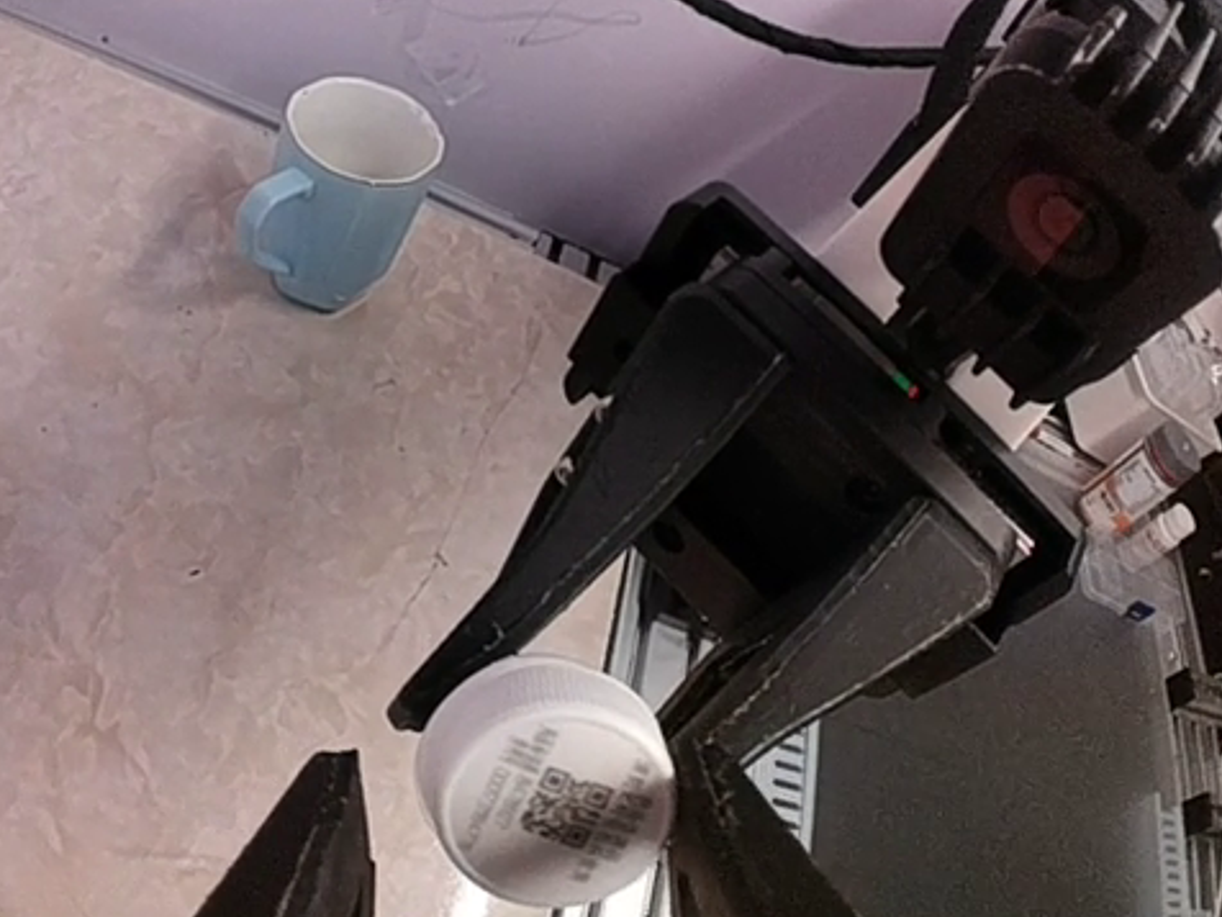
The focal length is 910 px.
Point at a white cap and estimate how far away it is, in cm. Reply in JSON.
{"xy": [545, 771], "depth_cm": 8.9}
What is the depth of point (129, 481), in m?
0.398
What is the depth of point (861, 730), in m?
0.451
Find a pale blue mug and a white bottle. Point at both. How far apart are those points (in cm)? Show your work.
Pale blue mug: at (324, 222), depth ≈ 44.2 cm
White bottle: at (1161, 530), depth ≈ 63.2 cm
Offset in the image plane ≈ 69.4 cm
Depth offset = 63.2 - 44.2 = 19.0 cm
Distance = √(offset in the image plane² + depth offset²) = √(69.4² + 19.0²) = 72.0 cm
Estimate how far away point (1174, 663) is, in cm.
58.1
